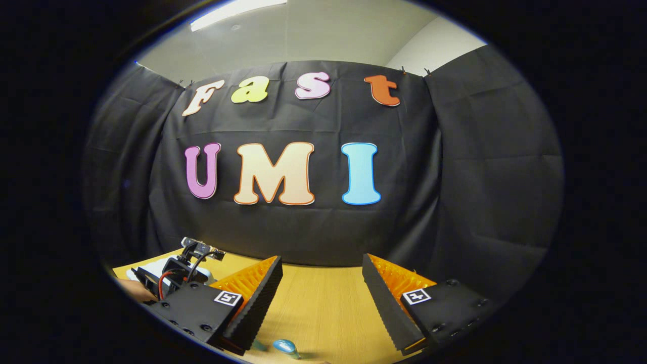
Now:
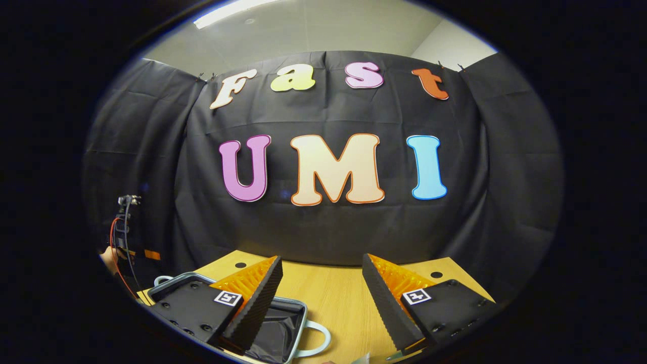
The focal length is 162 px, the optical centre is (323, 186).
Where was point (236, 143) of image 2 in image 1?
[197, 149]
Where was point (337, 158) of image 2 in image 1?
[273, 164]
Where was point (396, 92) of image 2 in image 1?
[340, 101]
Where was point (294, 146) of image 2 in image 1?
[239, 153]
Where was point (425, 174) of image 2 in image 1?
[357, 180]
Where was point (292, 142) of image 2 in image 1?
[238, 150]
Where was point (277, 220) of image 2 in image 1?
[224, 216]
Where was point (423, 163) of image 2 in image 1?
[356, 169]
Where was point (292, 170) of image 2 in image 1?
[237, 173]
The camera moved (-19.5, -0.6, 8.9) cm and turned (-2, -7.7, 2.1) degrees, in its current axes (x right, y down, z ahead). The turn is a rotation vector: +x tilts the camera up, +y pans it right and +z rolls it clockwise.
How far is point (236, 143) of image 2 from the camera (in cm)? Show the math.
Match in image 1: (197, 149)
Lens distortion: too large to triangulate
Depth by eye: about 67.3 cm
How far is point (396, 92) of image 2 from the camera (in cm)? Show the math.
Match in image 1: (340, 101)
Lens distortion: too large to triangulate
Depth by eye: about 62.8 cm
